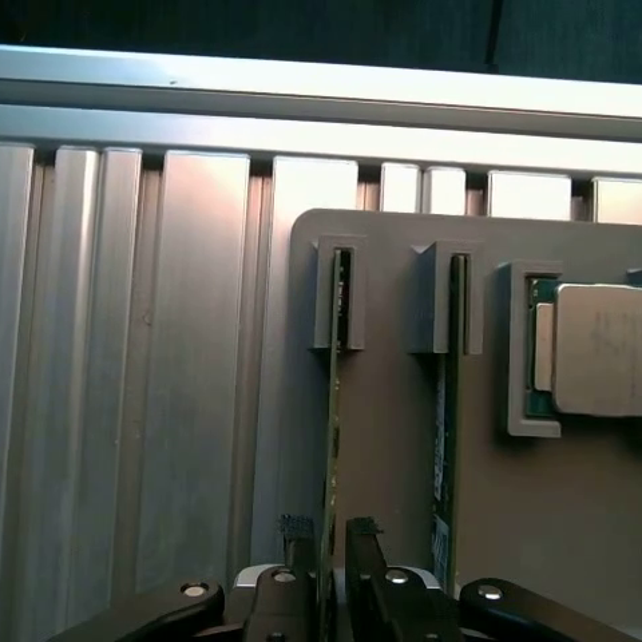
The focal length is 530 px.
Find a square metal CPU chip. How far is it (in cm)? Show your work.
Position in the image: (610, 333)
Endpoints: (609, 416), (613, 285)
Size in pixels = √((613 - 609)² + (416 - 285)²) = 131 px
Physical size ≈ 4.3 cm
Depth = focal length · physical size / size in pixels = 530 · 4.3 / 131 = 17.4 cm
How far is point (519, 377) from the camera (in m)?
0.173
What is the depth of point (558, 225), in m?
0.188
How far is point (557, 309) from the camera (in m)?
0.171
